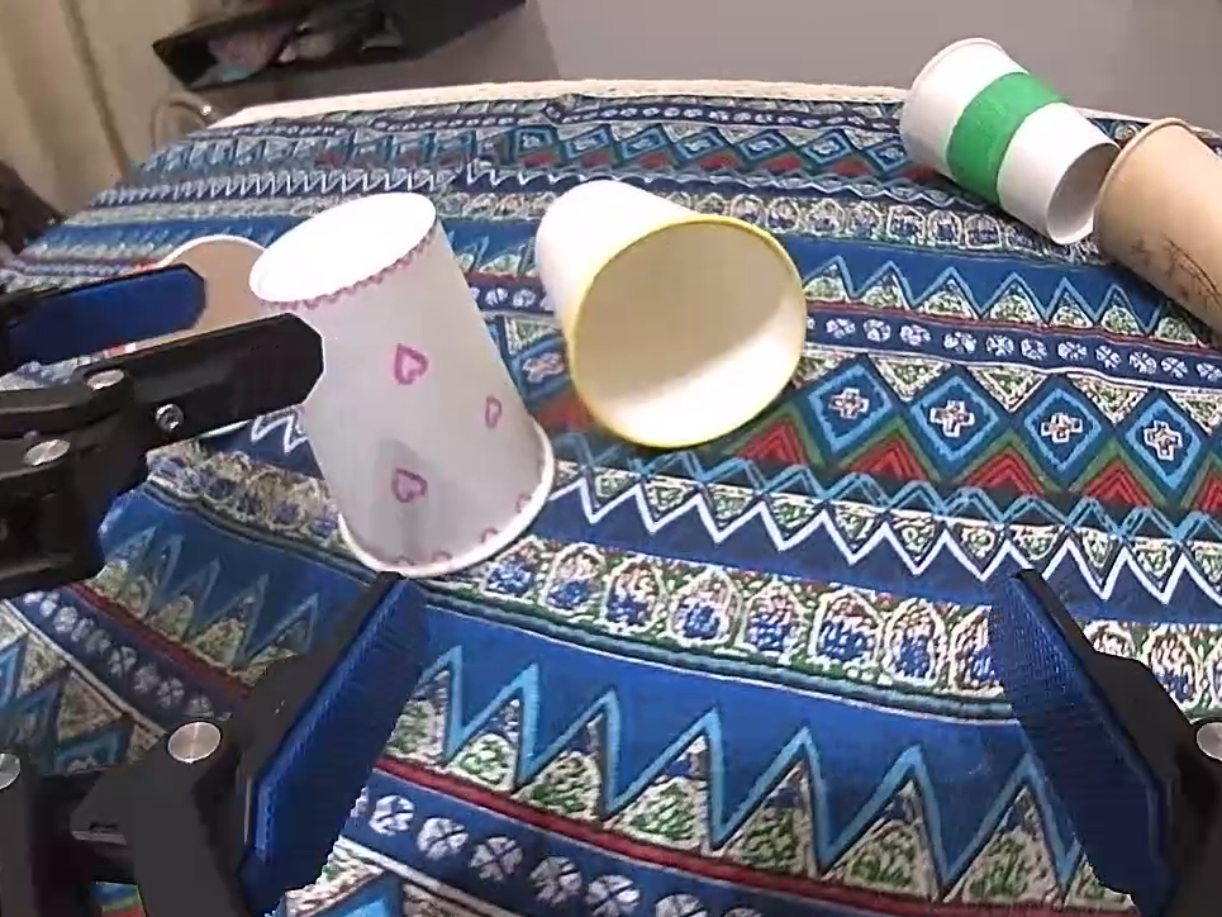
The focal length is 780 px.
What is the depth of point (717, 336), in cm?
24.4
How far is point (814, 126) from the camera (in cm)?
44.8
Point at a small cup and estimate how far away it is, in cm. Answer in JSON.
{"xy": [683, 313], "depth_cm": 23.4}
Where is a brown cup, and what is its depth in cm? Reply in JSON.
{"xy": [1175, 210], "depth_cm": 24.7}
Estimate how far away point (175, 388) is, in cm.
11.4
